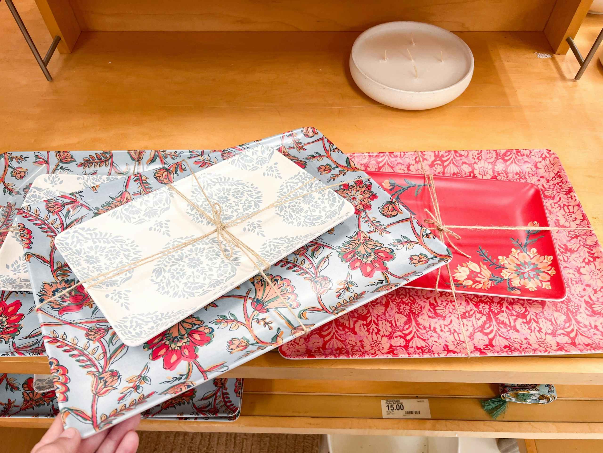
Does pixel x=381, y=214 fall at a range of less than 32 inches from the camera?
yes
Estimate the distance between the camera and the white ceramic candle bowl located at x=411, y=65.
33.3 inches
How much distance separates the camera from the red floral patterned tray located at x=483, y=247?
26.3 inches
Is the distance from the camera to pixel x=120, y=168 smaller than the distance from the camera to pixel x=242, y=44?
yes
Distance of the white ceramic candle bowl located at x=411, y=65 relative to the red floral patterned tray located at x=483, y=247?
12.5 inches
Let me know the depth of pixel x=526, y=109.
32.6 inches
